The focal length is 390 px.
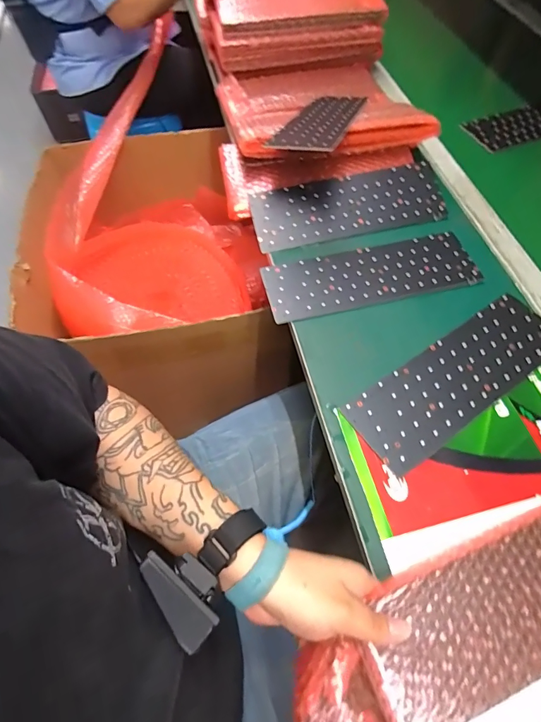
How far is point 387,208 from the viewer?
576 mm

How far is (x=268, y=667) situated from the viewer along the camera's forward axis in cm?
43.9

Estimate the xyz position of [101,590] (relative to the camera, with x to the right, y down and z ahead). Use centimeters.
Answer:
(-9.9, 13.4, 23.0)

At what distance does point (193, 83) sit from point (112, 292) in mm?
715

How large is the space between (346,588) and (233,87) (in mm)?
791

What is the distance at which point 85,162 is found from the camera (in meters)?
0.900

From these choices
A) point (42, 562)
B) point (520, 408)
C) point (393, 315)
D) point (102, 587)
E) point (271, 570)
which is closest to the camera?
point (42, 562)

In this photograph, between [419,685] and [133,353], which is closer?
[419,685]

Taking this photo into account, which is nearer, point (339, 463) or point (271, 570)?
point (271, 570)

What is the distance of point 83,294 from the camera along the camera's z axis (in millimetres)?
795

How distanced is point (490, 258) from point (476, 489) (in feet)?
1.054

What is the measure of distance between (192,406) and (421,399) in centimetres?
52.3

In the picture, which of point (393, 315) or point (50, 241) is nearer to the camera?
point (393, 315)

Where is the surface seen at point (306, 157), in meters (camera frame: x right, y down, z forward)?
(0.053, -0.304, 0.589)

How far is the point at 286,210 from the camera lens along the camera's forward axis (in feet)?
1.864

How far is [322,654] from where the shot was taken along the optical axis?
1.013ft

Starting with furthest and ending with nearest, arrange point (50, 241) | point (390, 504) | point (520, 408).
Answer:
point (50, 241), point (520, 408), point (390, 504)

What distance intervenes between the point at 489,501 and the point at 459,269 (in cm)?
30.0

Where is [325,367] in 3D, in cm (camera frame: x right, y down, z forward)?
(6.4, 0.8, 45.9)

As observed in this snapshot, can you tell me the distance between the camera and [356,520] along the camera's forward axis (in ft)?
1.243

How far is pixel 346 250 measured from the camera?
1.805 ft

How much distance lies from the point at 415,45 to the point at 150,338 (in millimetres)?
1197

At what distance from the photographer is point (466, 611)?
0.313 meters
